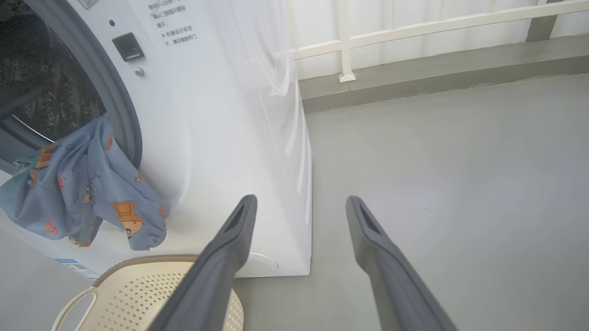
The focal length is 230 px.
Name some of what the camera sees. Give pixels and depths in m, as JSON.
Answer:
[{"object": "clothes", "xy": [92, 184], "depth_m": 0.266}, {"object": "washing machine", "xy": [221, 115], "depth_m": 0.216}]

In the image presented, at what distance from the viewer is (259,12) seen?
0.28 m

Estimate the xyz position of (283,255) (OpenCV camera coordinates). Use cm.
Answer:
(-1.7, 15.5, 38.1)

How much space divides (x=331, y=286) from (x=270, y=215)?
0.22 meters

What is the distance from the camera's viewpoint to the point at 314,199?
593 millimetres

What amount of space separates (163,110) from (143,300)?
434 mm

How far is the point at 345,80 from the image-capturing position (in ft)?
3.04

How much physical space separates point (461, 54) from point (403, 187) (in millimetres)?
734

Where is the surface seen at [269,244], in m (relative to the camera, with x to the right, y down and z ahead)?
(-0.039, 0.128, 0.359)

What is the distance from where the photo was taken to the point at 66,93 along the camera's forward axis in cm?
47.4

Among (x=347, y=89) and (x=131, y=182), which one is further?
(x=347, y=89)

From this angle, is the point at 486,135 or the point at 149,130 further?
the point at 486,135

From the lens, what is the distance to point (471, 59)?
84.6cm

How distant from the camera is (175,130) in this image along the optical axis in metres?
0.25

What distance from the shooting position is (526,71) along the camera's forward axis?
76.2cm

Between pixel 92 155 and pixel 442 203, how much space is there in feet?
2.10

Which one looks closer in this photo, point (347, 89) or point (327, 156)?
point (327, 156)

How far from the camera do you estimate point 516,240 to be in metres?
0.40
